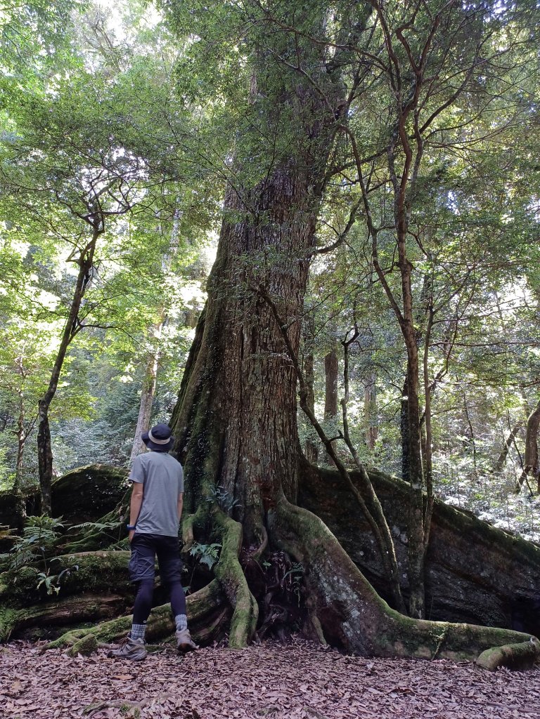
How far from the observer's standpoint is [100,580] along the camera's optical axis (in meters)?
4.40

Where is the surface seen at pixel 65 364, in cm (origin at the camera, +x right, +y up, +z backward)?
(-605, -14, -1171)

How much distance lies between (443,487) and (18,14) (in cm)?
1688

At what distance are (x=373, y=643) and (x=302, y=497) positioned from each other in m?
2.12

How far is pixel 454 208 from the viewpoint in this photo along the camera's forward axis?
5539 mm

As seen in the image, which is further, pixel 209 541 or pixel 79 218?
pixel 79 218

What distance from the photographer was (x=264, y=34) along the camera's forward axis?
4.40 meters

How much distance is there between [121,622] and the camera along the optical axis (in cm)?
385

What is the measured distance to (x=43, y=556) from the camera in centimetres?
435

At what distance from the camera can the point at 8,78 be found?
745 cm

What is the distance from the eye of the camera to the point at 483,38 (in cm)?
457

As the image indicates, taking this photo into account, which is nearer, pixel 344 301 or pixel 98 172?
pixel 344 301

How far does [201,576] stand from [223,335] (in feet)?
11.1

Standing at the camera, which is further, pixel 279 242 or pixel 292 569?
pixel 279 242

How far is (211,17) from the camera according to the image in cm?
505

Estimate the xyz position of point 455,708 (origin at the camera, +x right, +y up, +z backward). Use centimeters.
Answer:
(133, -251, -284)

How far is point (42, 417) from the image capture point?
6277 millimetres

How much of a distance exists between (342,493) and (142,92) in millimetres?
7006

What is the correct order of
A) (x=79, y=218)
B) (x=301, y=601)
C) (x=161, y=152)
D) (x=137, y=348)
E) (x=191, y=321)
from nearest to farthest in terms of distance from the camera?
(x=301, y=601) < (x=161, y=152) < (x=79, y=218) < (x=137, y=348) < (x=191, y=321)

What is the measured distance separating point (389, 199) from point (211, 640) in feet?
22.1

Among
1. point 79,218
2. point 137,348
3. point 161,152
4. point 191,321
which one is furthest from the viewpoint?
point 191,321

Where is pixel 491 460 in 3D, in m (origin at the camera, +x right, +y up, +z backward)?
(8.85, -4.07, -15.81)

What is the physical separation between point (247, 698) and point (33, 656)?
1996mm
